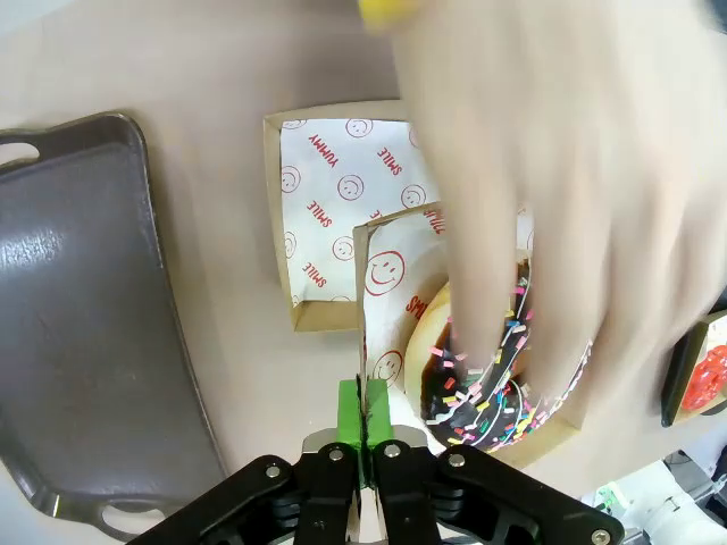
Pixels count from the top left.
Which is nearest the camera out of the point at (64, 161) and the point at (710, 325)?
point at (64, 161)

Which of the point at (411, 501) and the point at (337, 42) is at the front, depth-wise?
point at (411, 501)

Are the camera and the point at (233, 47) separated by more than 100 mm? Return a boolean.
True

